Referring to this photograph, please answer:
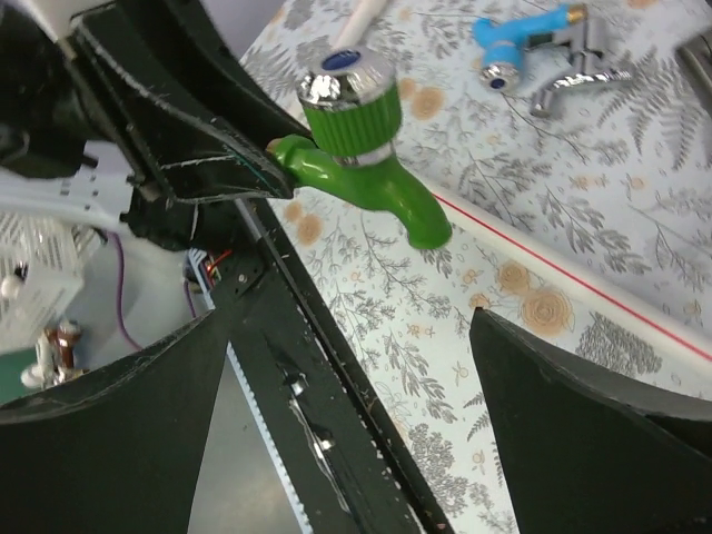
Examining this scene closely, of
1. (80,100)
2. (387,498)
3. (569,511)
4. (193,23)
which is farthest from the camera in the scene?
(387,498)

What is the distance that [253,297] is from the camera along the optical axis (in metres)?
0.56

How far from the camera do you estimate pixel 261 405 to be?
51.8 centimetres

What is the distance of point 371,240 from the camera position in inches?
19.14

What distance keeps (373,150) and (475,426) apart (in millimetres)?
299

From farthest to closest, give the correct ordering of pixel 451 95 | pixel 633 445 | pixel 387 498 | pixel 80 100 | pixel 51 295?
pixel 51 295
pixel 451 95
pixel 387 498
pixel 80 100
pixel 633 445

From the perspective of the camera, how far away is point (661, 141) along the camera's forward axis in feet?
1.15

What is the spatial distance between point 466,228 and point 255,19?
0.56 metres

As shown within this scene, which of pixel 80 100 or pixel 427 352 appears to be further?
pixel 427 352

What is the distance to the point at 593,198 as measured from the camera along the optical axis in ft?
1.21

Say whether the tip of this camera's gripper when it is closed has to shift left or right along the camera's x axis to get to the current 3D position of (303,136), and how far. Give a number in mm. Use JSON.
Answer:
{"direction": "left", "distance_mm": 25}

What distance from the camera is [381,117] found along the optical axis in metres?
0.16

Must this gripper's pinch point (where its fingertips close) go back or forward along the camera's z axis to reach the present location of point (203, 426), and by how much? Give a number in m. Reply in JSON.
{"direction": "back", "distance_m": 0.025}

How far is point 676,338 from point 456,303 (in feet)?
0.57

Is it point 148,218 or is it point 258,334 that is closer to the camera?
point 148,218

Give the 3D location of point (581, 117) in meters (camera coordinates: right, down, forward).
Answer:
(0.204, -0.136, 0.388)

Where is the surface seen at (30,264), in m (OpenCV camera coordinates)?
(-0.554, -0.007, 0.738)

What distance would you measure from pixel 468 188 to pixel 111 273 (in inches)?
25.77

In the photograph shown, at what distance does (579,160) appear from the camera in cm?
38.1

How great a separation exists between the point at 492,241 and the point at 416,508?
252 mm

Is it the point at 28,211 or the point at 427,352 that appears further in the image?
the point at 28,211

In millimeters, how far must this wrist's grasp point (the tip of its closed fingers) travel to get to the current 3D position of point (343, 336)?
337

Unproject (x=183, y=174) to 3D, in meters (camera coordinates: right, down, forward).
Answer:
(-0.096, -0.053, 0.245)

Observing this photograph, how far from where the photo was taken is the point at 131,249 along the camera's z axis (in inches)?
29.98

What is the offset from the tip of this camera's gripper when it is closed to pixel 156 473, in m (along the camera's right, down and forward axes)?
(-0.041, 0.027, -0.055)

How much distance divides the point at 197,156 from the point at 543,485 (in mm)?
218

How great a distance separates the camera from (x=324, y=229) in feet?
1.73
